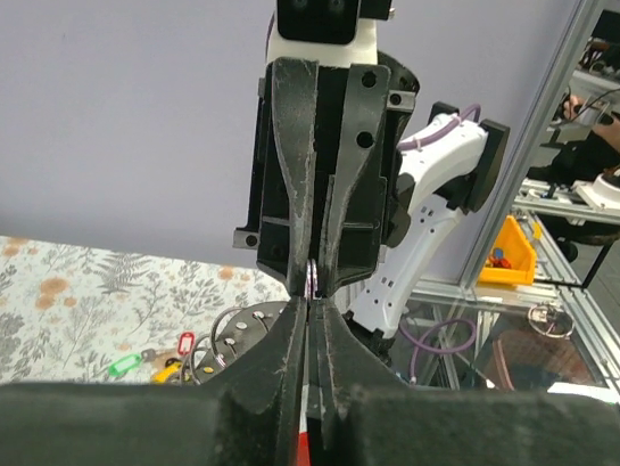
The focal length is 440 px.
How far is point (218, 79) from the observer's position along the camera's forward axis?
74.0 centimetres

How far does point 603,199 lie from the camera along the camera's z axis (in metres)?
1.29

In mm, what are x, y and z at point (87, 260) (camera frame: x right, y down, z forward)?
(-427, 53, 847)

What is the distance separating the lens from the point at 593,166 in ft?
4.73

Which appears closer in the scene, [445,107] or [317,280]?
[317,280]

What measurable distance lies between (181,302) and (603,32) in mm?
876

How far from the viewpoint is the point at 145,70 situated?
73.8 cm

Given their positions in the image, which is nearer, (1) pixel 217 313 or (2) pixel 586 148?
(1) pixel 217 313

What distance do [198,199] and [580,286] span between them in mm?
872

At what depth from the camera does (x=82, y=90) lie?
76.2 centimetres

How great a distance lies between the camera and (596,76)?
86.4 cm

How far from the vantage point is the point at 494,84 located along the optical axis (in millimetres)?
721

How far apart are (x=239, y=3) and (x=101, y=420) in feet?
2.44

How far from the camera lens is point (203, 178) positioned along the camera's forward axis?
84.1 cm

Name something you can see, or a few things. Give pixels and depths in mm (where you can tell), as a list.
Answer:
- keys (123, 366): 660 mm
- thin keyring (312, 277)

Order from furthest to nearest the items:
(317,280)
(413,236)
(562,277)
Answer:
(562,277), (413,236), (317,280)

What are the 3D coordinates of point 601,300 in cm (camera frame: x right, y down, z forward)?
(160.8, 37.0, 237.9)

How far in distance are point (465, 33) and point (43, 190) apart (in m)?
0.82
